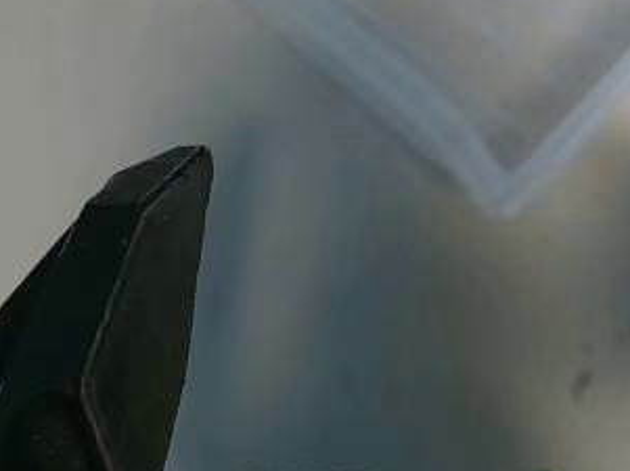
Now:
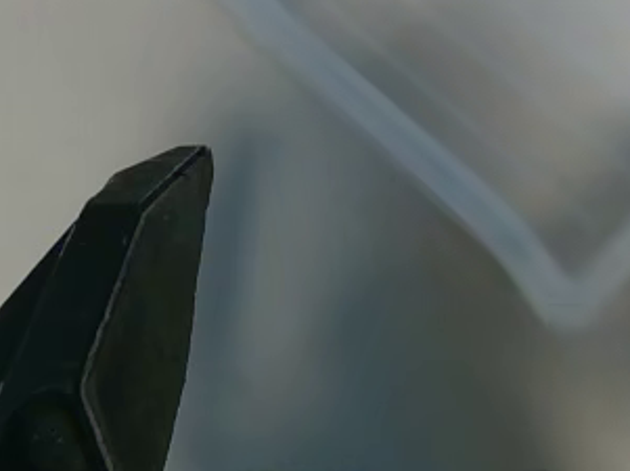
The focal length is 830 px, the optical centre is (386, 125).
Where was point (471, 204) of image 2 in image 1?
[423, 123]
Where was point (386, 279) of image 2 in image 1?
[346, 192]
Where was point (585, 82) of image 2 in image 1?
[524, 11]
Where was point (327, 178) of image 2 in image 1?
[291, 105]
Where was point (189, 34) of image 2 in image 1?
out of view
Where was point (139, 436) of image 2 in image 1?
on the gripper
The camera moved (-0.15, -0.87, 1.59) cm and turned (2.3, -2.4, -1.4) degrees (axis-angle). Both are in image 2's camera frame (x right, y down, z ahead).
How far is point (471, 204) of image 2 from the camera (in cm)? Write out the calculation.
In image 1: (423, 123)
Lens distortion: small
With the camera's turn undone = (423, 123) rotated by (-2.3, 2.4, 1.4) degrees = (458, 158)
Parallax in y = 158 - 204 = -46 px
Pixels from centre = 158 - 125 = 33 px
Depth = (focal length * move down - pixels from centre * move ahead) / parallax = (830 * (-0.87) - 33 * 1.59) / (-46) = (-722.1 - 52.47) / (-46) = -774.57 / (-46) = 16.8 cm
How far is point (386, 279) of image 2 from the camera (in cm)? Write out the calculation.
In image 1: (346, 192)
Lens distortion: small
With the camera's turn undone = (346, 192) rotated by (-2.3, 2.4, 1.4) degrees = (379, 225)
Parallax in y = 225 - 279 = -54 px
Pixels from centre = 225 - 125 = 100 px
Depth = (focal length * move down - pixels from centre * move ahead) / parallax = (830 * (-0.87) - 100 * 1.59) / (-54) = (-722.1 - 159) / (-54) = -881.1 / (-54) = 16.3 cm
